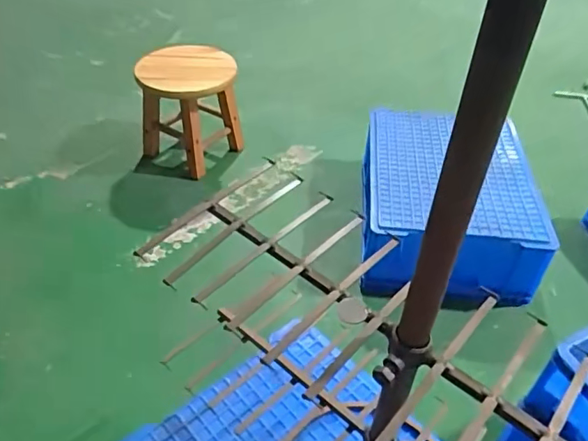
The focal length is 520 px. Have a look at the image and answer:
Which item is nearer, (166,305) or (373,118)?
(166,305)

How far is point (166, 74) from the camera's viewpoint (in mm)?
1294

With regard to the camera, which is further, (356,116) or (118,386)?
(356,116)

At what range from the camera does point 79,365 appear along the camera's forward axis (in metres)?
0.95

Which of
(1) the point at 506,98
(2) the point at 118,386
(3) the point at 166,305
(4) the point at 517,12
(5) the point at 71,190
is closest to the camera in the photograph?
(4) the point at 517,12

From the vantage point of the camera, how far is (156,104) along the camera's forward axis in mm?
1352

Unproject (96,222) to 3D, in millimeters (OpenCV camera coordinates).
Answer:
(-470, 4, 1227)

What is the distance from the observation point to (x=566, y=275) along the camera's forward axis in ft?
3.82

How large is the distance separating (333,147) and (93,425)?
130.0 centimetres

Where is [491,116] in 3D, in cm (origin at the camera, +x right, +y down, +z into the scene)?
(10.4, -5.5, 27.9)

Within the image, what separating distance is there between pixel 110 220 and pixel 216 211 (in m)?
0.79

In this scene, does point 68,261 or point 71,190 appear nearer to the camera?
point 68,261

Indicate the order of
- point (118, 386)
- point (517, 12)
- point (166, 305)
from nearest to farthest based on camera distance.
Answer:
point (517, 12), point (118, 386), point (166, 305)

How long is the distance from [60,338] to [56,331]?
23mm

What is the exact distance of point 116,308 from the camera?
1038 millimetres

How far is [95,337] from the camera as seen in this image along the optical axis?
100.0 centimetres

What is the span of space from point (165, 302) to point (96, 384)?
0.20 meters

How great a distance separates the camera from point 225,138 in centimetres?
147.3

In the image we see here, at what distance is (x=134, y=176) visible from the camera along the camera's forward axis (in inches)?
54.93

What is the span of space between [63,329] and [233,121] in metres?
0.69

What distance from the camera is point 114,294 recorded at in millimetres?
1080

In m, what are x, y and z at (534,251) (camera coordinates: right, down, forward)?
(0.435, 0.056, 0.961)

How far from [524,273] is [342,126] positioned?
101.0 cm
